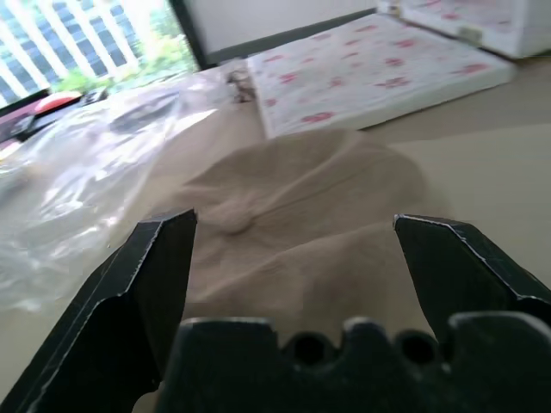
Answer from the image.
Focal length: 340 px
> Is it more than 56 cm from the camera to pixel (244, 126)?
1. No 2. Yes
1. No
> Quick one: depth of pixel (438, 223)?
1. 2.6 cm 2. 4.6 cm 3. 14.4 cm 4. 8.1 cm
4. 8.1 cm
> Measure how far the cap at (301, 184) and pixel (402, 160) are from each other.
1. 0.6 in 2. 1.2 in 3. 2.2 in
3. 2.2 in
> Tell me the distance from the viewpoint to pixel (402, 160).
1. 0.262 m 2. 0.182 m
2. 0.182 m
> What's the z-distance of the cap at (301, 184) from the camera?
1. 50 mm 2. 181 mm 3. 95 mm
2. 181 mm
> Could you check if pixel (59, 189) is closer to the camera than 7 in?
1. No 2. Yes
1. No
